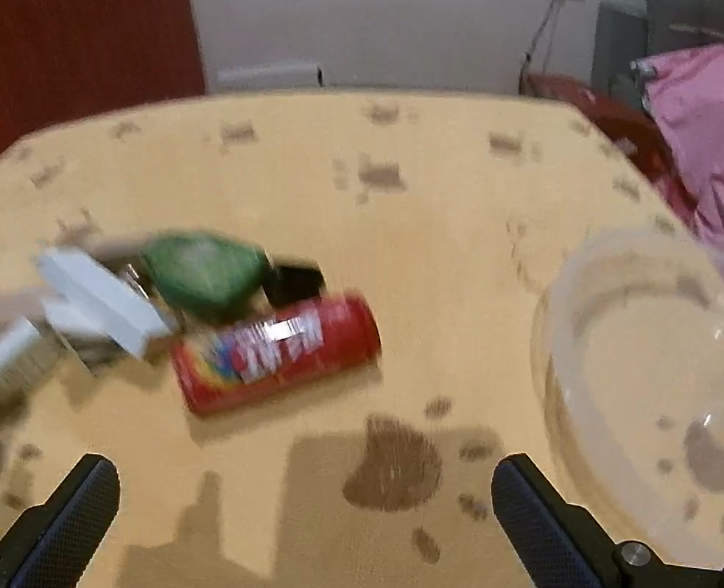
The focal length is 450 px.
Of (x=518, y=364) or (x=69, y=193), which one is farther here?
(x=69, y=193)

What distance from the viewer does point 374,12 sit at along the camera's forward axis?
1.455 m

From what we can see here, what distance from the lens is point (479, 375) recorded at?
21.5 cm

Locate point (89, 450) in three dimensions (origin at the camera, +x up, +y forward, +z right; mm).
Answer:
(-72, 176, -126)

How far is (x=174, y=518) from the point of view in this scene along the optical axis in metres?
0.157

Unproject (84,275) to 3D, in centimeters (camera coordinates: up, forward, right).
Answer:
(1.3, 22.2, -15.5)

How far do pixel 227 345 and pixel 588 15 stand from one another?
1922mm

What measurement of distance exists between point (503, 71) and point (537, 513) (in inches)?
72.30

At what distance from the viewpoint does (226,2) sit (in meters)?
1.400

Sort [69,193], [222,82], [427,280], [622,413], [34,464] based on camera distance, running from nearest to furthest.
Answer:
[34,464] → [622,413] → [427,280] → [69,193] → [222,82]

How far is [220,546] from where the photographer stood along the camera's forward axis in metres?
0.150

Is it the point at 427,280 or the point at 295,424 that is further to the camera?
the point at 427,280

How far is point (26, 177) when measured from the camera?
1.329 feet

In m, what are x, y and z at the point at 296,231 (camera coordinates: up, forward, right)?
(0.042, 0.300, -0.043)

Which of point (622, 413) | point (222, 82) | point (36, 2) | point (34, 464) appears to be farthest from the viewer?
point (222, 82)

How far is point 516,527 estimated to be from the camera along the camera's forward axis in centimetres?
9.3

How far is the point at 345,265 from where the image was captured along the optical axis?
0.274m

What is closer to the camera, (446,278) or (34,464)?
(34,464)

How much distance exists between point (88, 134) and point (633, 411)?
614mm

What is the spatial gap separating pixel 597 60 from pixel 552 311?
1794 millimetres

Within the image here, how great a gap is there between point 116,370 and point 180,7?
1.525 meters

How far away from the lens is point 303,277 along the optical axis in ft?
0.772

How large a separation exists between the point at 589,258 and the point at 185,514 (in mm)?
277
